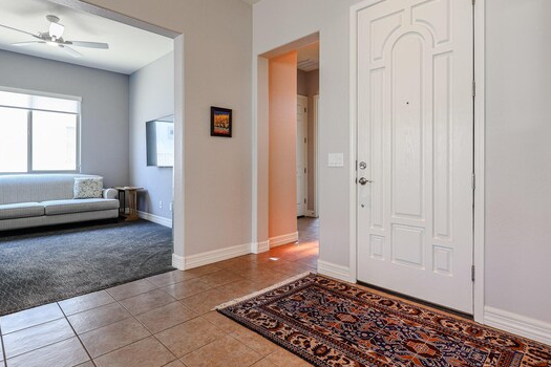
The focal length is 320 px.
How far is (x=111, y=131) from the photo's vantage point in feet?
21.9

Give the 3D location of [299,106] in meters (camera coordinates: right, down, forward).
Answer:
(0.51, -1.62, 6.62)

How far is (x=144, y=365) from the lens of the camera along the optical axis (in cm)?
173

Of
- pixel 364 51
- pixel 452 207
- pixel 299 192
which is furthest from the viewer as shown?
pixel 299 192

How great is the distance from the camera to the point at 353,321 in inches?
85.5

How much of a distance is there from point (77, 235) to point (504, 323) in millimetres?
5343

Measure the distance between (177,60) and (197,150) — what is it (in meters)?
0.95

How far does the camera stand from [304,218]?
656cm

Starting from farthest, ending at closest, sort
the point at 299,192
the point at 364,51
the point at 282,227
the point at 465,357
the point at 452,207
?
the point at 299,192, the point at 282,227, the point at 364,51, the point at 452,207, the point at 465,357

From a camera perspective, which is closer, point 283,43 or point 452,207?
point 452,207

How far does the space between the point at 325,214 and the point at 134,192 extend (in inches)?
181

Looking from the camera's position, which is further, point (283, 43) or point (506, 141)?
point (283, 43)

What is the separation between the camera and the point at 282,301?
2.51 meters

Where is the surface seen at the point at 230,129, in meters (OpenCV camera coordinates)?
(-0.52, -0.63, 3.68)

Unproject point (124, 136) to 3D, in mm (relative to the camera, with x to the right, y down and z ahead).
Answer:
(-3227, -1005, 6876)

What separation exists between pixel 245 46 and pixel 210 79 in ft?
2.21

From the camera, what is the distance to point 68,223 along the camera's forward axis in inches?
215

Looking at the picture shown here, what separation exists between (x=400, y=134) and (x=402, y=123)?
0.30ft

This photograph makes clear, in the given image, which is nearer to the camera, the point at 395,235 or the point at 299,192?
the point at 395,235

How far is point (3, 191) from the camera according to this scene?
17.2 feet

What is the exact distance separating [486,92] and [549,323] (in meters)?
1.46

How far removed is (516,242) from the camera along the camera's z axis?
198 cm

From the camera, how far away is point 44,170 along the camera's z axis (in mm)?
6062
